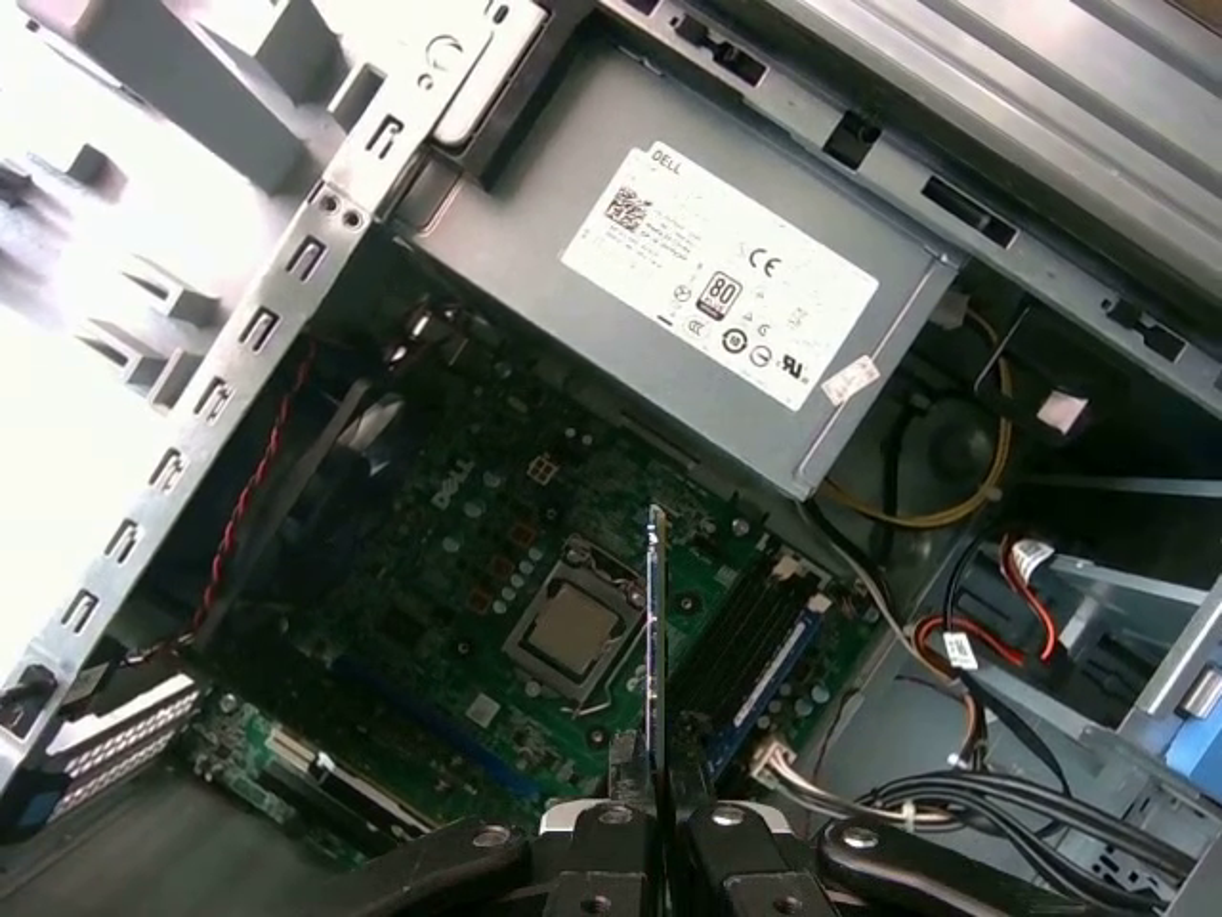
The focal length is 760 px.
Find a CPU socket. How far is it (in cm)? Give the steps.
Location: (579, 621)
Edges: (542, 683), (616, 560)
Apparent size = √((616 − 542)² + (683 − 560)²) = 144 px
Real size ≈ 6.6 cm
Distance = focal length × real size ÷ apparent size = 760 × 6.6 ÷ 144 = 34.8 cm
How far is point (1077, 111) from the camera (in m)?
0.189
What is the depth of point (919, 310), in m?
0.206
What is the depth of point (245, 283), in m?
0.362
